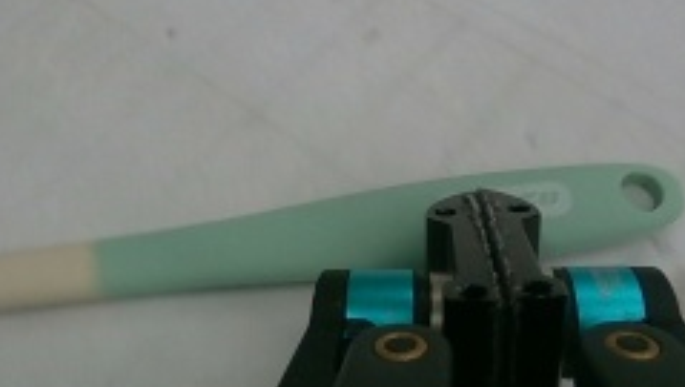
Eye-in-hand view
whether point column 583, row 136 is farther from the viewer than the spatula @ column 279, row 239
Reply YES or NO.

YES

Which one is deeper in the image, point column 345, row 12 or point column 571, row 207?

point column 345, row 12

Which is nearer to the camera, would you say: point column 30, row 35 or point column 646, row 187?

point column 646, row 187

the depth at point column 594, row 47 (cm)? Roughly is fine.

13

